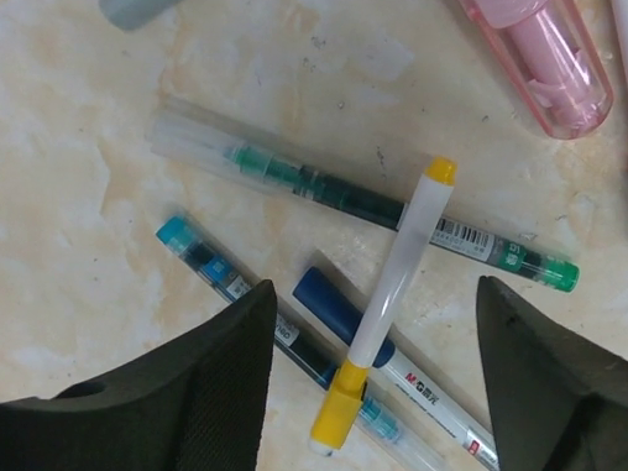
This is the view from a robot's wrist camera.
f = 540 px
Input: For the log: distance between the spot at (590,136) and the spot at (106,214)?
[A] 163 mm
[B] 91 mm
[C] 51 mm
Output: [A]
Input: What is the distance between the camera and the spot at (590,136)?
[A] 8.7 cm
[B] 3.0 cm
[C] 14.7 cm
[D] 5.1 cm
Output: [C]
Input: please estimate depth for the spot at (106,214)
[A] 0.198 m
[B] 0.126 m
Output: [A]
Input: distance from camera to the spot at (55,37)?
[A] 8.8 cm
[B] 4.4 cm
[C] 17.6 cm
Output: [C]
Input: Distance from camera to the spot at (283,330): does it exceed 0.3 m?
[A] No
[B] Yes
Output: [A]
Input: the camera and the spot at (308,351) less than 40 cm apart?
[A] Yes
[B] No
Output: [A]
